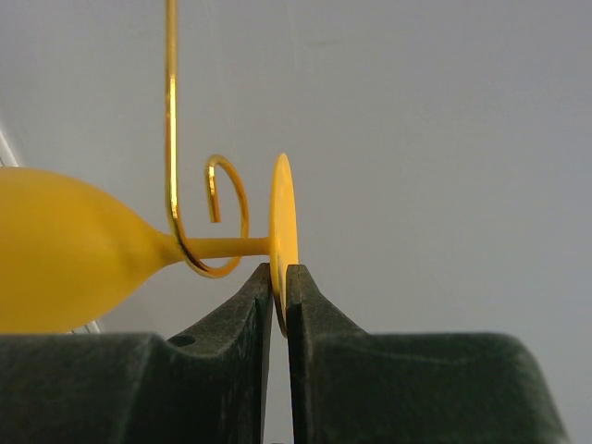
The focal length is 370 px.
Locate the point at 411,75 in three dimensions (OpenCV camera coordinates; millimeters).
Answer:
(84, -110, 269)

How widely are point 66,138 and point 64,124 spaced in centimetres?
1.4

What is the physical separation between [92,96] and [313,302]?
32.9 cm

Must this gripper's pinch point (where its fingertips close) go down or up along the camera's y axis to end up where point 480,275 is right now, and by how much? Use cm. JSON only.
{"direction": "down", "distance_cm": 2.9}

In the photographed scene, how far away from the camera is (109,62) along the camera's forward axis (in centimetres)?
31.1

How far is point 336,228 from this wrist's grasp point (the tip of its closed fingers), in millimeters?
194

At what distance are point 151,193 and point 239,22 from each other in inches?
7.17

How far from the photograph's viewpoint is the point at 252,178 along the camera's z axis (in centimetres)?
33.3

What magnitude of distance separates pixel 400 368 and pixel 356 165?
285mm

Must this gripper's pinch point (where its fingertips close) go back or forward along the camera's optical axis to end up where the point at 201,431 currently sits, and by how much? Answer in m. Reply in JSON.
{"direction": "back", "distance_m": 0.103}

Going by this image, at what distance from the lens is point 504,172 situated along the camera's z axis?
0.936 feet

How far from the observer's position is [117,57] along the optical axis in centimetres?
30.8

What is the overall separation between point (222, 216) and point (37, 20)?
0.229 m

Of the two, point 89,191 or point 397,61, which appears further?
point 397,61

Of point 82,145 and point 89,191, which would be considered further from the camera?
point 82,145

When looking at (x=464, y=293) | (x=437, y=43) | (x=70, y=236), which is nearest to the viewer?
(x=70, y=236)

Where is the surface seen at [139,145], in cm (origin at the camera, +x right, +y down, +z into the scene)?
(-14.9, -7.4, 34.2)

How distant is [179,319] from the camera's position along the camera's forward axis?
0.437m

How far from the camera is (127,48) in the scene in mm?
303

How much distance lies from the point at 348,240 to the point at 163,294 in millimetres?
230

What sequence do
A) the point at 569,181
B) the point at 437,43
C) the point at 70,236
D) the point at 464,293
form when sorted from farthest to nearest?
the point at 464,293 > the point at 569,181 > the point at 437,43 > the point at 70,236

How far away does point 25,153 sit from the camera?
372 millimetres

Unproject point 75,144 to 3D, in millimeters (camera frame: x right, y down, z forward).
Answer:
(-219, -78, 355)

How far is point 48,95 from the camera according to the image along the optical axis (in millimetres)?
338

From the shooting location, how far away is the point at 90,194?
0.151 meters

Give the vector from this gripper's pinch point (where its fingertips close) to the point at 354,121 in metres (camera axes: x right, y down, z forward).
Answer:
(0.053, -0.100, 0.143)

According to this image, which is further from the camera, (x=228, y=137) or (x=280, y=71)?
(x=228, y=137)
